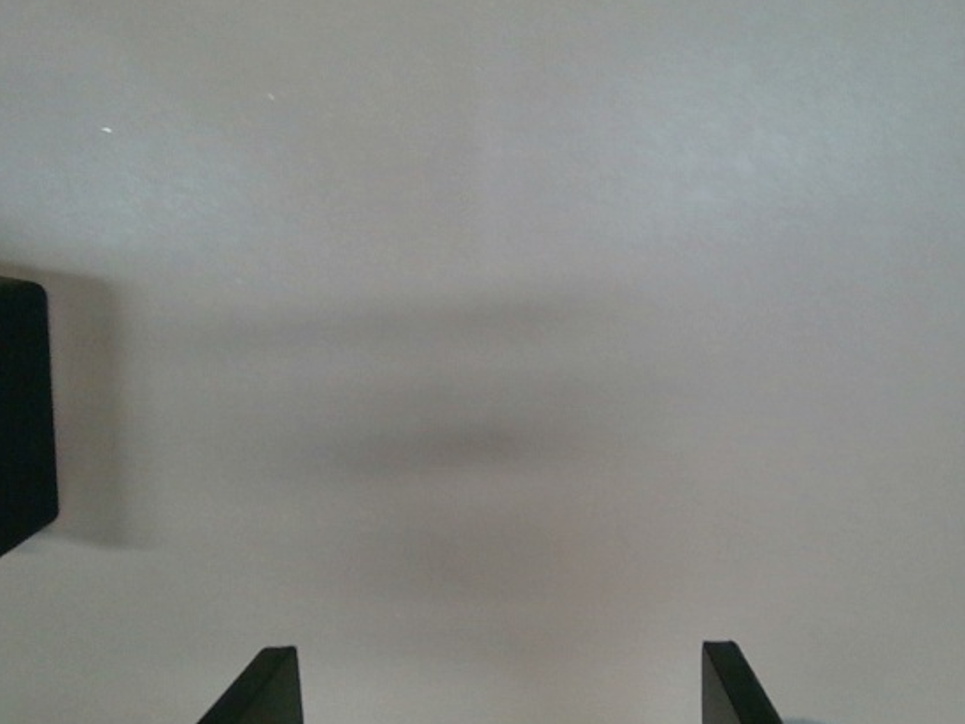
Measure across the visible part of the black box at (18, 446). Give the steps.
Actual size ≈ 21.3 cm
Edges: (18, 281), (18, 543)
Apparent size = 543 - 281 = 262 px
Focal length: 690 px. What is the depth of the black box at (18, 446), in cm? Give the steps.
Distance from the camera = focal length * actual size / apparent size = 690 * 21.3 / 262 = 56.1 cm
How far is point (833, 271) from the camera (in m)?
0.505
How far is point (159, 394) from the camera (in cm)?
58.0
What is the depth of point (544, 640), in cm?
60.7
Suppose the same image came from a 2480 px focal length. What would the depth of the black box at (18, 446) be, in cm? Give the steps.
Distance from the camera = focal length * actual size / apparent size = 2480 * 21.3 / 262 = 201.6 cm
